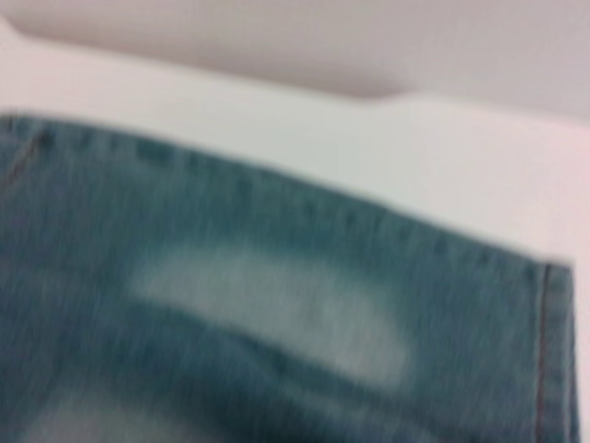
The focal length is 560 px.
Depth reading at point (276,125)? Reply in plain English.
The depth of point (276,125) is 445 mm.
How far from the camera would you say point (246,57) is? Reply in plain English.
Point (246,57) has a depth from the camera of 491 mm.
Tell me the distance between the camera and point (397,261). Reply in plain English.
Measured from the camera, point (397,261) is 361 mm away.
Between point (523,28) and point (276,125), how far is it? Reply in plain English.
The segment joining point (276,125) and point (523,28) has a length of 193 mm.
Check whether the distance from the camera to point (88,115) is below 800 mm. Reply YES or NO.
YES
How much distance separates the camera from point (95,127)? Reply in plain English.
Judging by eye, point (95,127) is 434 mm from the camera.
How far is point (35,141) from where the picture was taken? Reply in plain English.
The camera depth at point (35,141) is 422 mm.
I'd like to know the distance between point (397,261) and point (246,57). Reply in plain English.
Between point (397,261) and point (246,57), the distance is 241 mm.
